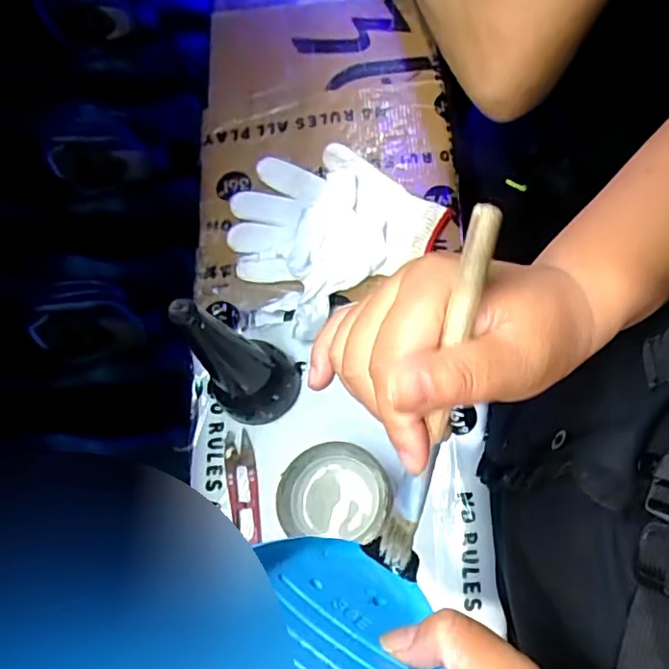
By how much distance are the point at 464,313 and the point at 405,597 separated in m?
0.135

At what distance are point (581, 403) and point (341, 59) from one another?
50.8 cm

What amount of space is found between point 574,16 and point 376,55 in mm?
258

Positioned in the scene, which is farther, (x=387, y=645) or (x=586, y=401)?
(x=586, y=401)

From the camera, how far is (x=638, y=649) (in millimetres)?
219

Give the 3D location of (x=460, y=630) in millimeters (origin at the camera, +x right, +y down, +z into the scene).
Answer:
(46, 111, 194)

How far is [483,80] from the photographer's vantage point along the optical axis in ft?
1.581

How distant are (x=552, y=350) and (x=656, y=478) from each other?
0.085 m

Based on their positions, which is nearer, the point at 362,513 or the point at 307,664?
the point at 307,664

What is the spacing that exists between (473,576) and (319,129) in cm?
45.6

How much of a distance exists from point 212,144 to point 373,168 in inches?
6.63

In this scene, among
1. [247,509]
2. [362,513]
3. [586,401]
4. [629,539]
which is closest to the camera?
[629,539]

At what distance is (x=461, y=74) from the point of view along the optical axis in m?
0.505

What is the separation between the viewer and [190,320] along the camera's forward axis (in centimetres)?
38.0

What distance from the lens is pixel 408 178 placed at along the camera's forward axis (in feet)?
1.900

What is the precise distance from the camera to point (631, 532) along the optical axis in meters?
0.229

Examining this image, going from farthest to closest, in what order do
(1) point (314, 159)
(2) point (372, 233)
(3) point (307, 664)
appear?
(1) point (314, 159), (2) point (372, 233), (3) point (307, 664)

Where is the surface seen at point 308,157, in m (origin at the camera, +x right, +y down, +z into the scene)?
(-0.018, -0.167, 0.606)

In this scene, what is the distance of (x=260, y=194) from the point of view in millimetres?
601

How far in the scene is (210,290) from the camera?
56.5 cm

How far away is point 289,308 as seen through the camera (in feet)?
1.714

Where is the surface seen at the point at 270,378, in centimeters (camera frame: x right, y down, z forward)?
(-4.8, 3.9, 48.0)

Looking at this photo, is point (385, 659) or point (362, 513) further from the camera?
point (362, 513)
